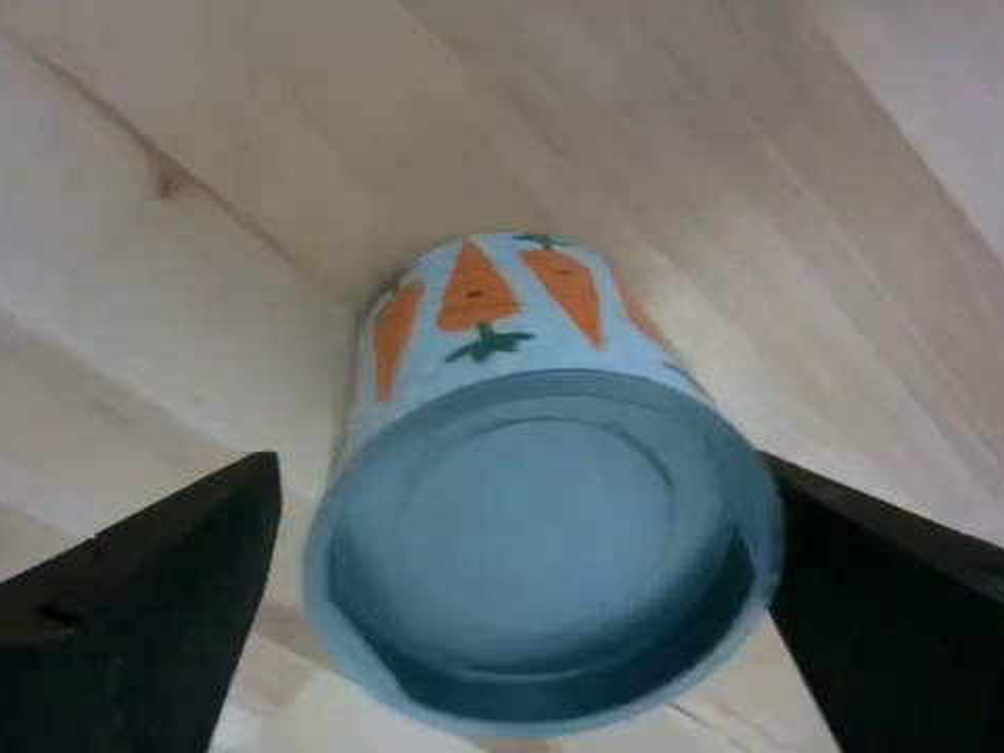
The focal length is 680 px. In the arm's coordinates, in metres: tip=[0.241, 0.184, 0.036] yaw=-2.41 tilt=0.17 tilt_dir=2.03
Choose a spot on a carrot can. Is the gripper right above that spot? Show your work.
Carrot can: at (540, 503)
Going straight down, the gripper lands at: (524, 489)
Gap right in the image: about 0.002 m
Gap up in the image: about 0.005 m (as if seen from straight overhead; perspective puts the point's pixel below the landing spot)
Image right, in the arm's axes = (cos(yaw), sin(yaw)) = (cos(-2.41), sin(-2.41)) = (-0.744, -0.668)
Image up, in the arm's axes = (-sin(yaw), cos(yaw)) = (0.668, -0.744)
Move = gap right * image right + gap up * image up = 0.002 * (-0.744, -0.668) + 0.005 * (0.668, -0.744) = (0.002, -0.005) m
Target = tip + move = (0.241, 0.184) + (0.002, -0.005) = (0.243, 0.179) m
Distance to move = sqrt(0.002^2 + (-0.005)^2) = 0.005 m
Lined up (within 0.02 m)? 0.005 < 0.02, so yes
